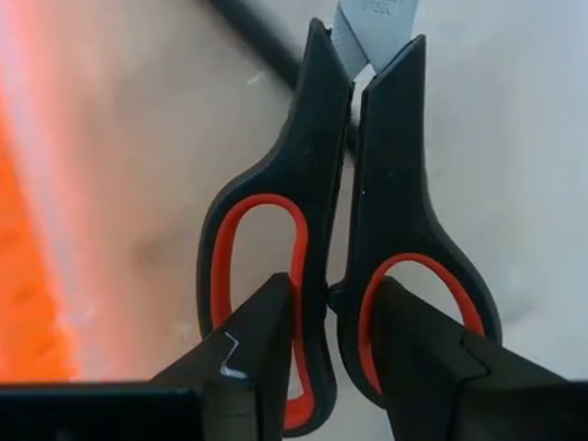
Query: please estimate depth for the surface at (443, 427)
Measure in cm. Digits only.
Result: 6.3
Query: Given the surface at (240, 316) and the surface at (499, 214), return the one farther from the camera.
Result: surface at (499, 214)
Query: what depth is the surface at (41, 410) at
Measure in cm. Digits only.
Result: 3.5
